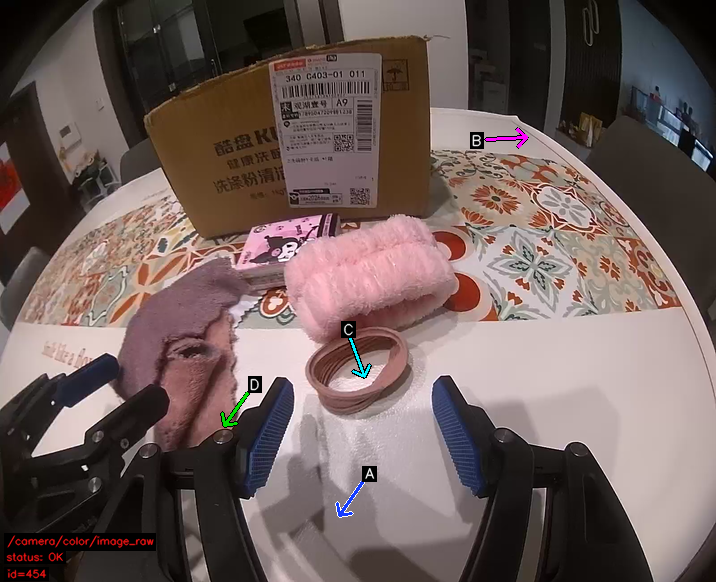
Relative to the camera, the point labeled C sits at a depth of 147 millimeters.
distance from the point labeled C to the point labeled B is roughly 520 millimeters
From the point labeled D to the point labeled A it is 78 millimeters.
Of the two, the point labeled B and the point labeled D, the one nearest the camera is the point labeled D.
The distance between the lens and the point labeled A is 102 millimeters.
